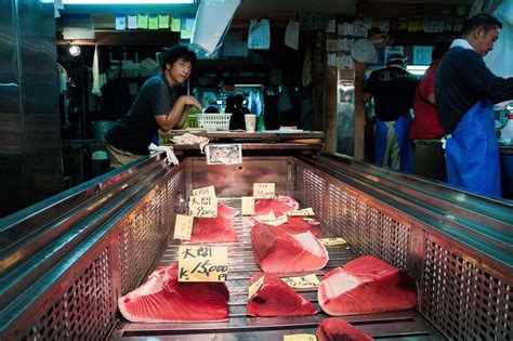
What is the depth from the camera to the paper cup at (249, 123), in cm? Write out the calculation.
Opposite edges: (250, 113), (250, 132)
Real size across the line of sight ≈ 19.0 cm
Size in pixels = 132 - 113 = 19 px
Focal length ≈ 420 px
Distance = focal length × real size / size in pixels = 420 × 19.0 / 19 = 420.0 cm
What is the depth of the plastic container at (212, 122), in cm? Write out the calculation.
Opposite edges: (198, 121), (230, 121)
Real size across the line of sight ≈ 33.9 cm
Size in pixels = 230 - 198 = 32 px
Distance = focal length × real size / size in pixels = 420 × 33.9 / 32 = 444.9 cm
